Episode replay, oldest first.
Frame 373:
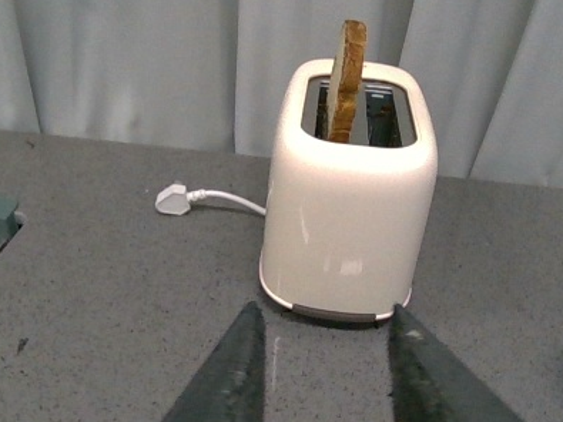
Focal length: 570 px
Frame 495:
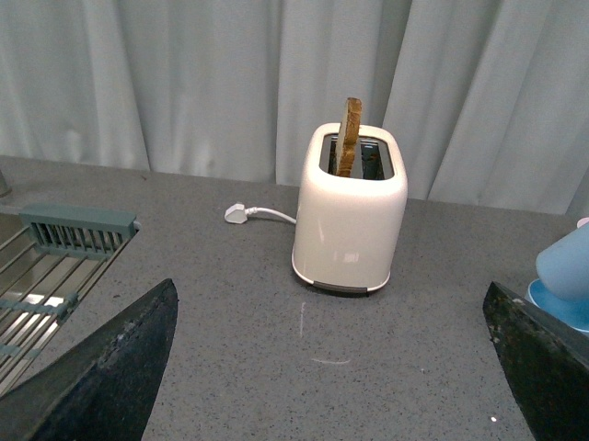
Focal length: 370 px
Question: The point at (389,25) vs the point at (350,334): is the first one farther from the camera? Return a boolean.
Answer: true

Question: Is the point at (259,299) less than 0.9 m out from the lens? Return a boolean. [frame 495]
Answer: true

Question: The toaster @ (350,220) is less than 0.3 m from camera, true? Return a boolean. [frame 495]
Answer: false

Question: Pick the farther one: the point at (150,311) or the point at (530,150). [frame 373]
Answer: For the point at (150,311) versus the point at (530,150), the deeper object is the point at (530,150).

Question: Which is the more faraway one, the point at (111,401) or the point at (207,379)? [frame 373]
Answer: Looking at the point at (111,401) and the point at (207,379), the one further back is the point at (111,401).

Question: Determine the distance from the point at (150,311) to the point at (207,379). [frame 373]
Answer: Measured in 3D, the distance from the point at (150,311) to the point at (207,379) is 0.432 m.

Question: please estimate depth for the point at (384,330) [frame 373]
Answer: The depth at the point at (384,330) is 0.497 m.

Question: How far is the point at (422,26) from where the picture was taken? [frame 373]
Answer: In camera coordinates, the point at (422,26) has a depth of 0.617 m.

